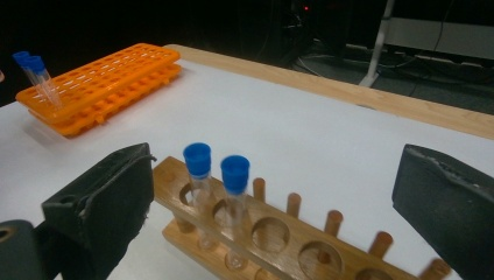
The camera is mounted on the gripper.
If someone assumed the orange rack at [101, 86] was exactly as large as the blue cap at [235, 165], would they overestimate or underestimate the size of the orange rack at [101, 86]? underestimate
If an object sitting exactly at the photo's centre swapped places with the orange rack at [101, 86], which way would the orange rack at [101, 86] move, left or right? right
